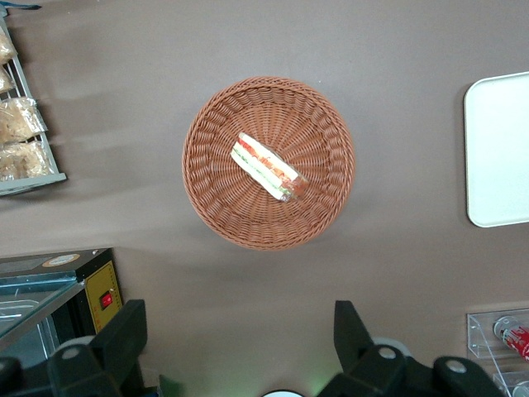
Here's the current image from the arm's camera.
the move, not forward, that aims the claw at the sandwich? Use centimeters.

1.4 cm to the right; 4.9 cm up

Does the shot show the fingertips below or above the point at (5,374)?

Above

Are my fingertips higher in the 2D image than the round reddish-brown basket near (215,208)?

No

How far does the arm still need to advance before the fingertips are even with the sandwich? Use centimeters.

About 35.0 cm

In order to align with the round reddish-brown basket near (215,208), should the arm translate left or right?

Left

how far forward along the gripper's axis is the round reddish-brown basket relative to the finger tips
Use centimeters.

About 43.0 cm

